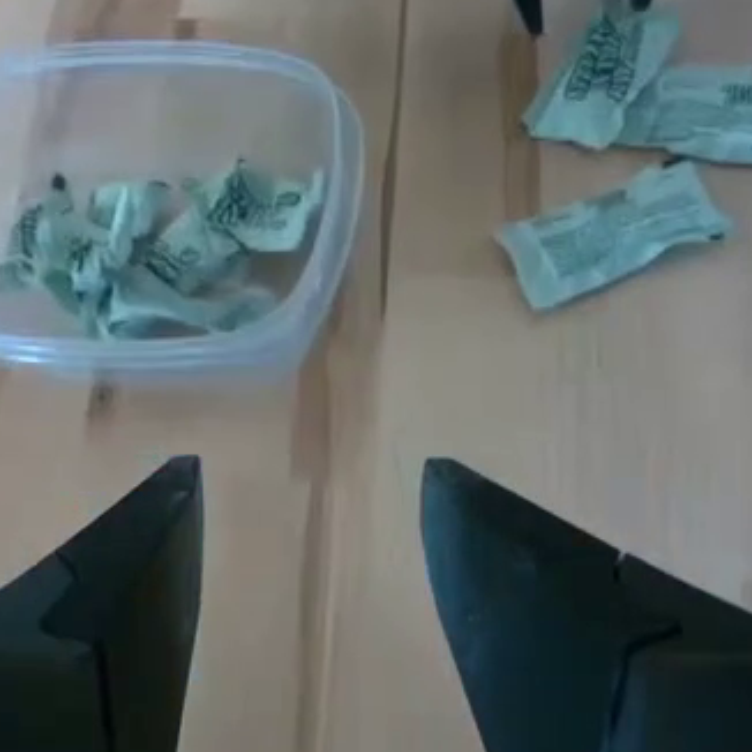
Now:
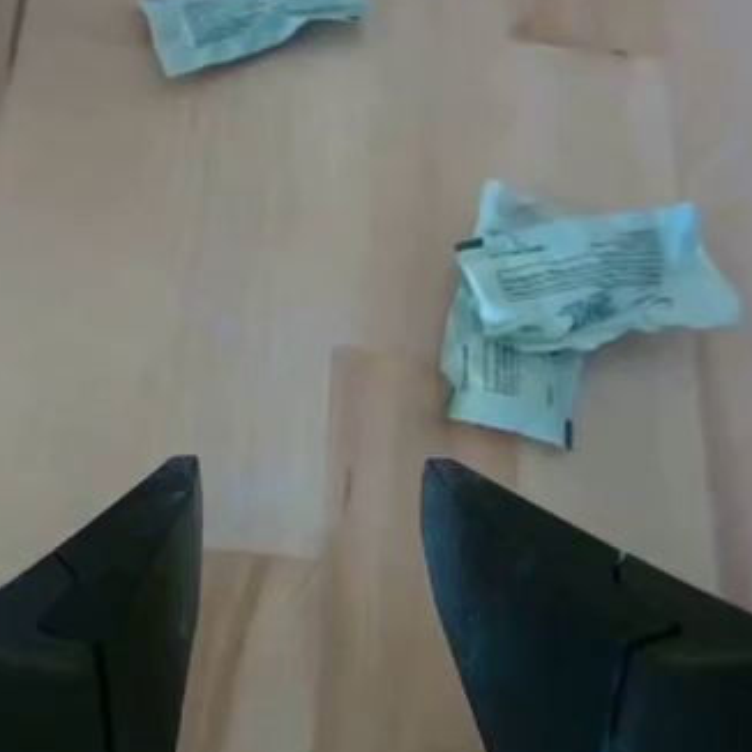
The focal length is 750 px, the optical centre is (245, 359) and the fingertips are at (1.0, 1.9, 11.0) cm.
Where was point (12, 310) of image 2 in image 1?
[414, 545]
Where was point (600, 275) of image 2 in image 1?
out of view
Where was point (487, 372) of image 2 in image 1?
out of view
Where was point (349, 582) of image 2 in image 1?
out of view
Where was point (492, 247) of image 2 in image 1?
out of view
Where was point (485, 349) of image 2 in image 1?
out of view
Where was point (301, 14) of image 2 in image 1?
[661, 240]
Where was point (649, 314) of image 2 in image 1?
out of view
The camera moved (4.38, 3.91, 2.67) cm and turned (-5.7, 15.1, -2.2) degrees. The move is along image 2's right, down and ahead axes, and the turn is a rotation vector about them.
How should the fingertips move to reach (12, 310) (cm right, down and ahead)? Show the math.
Match in image 1: (414, 545)
Lens distortion: small
With the camera's turn undone = (414, 545) rotated by (5.7, -15.1, 2.2) degrees = (207, 466)
Parallax in x = 207 - 12 = 195 px
Pixels from centre = 207 - 245 = -38 px
Depth = (focal length · move right - pixels from centre · move ahead) / parallax = (750 · 4.38 - (-38) · 2.67) / 195 = (3285 - (-101.46)) / 195 = 3386.46 / 195 = 17.4 cm
Right of the camera = (x - centre x) · depth / focal length = (12 - 245) · 17.4 / 750 = -5.4 cm
Down from the camera = (y - centre y) · depth / focal length = (310 - 359) · 17.4 / 750 = -1.1 cm
Offset = (right, down, depth) - fingertips = (-5.4, -1.1, 17.4) - (1.0, 1.9, 11.0) = (-6.4, -3.0, 6.4) cm
Between the fingers? no
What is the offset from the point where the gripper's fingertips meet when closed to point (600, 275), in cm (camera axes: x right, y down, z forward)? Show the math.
Match in image 1: out of view, so can't triangulate
Depth ≈ 16.5 cm
Right of the camera = (x - centre x) · depth / focal length = (600 - 245) · 16.5 / 750 = 7.8 cm
Down from the camera = (y - centre y) · depth / focal length = (275 - 359) · 16.5 / 750 = -1.8 cm
Offset = (right, down, depth) - fingertips = (7.8, -1.8, 16.5) - (1.0, 1.9, 11.0) = (6.8, -3.7, 5.5) cm
Between the fingers? no
